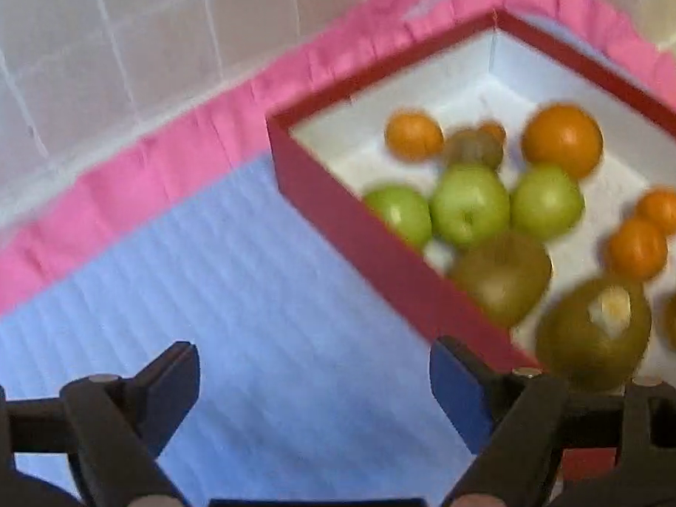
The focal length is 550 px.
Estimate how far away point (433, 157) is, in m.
0.381
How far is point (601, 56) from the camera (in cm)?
40.0
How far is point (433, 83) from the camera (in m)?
0.404
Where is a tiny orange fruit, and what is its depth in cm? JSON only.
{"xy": [414, 135], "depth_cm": 35.4}
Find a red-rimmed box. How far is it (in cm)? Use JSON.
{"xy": [496, 65], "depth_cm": 43.1}
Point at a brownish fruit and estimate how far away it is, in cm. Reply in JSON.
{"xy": [594, 335], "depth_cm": 23.4}
